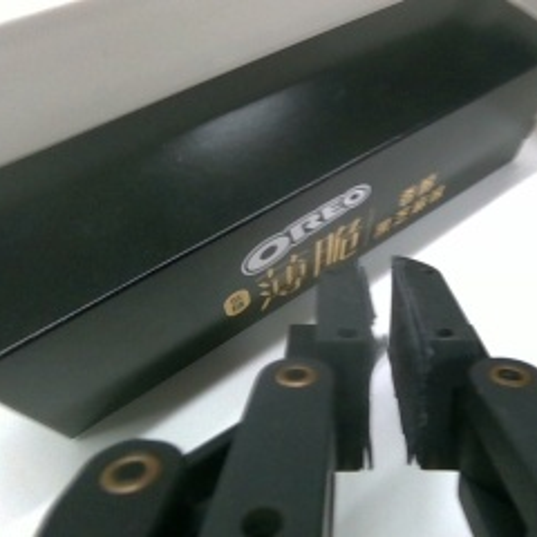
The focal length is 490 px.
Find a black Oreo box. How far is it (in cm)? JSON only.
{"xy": [99, 258], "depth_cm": 10.7}
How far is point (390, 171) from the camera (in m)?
0.141
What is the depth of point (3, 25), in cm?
10.7
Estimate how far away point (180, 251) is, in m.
0.110
